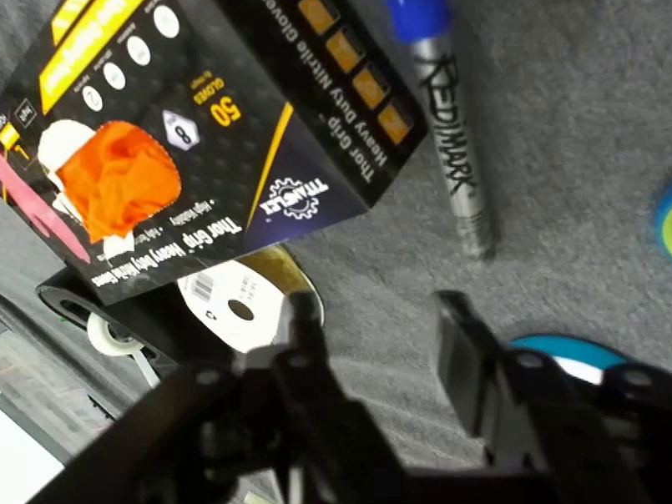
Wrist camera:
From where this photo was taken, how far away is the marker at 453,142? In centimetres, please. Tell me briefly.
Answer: About 24.8 centimeters from the camera.
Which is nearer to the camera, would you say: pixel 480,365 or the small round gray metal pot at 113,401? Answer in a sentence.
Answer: This photo doesn't show any small round gray metal pot.
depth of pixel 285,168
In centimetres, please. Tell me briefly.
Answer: Around 23.6 centimeters.
